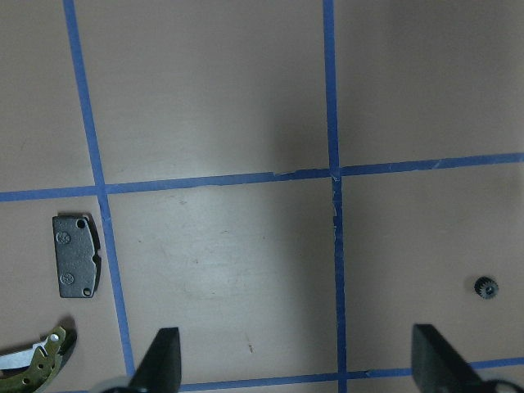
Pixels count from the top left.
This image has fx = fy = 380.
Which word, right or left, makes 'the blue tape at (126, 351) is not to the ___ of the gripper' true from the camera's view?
right
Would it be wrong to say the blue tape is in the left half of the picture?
no
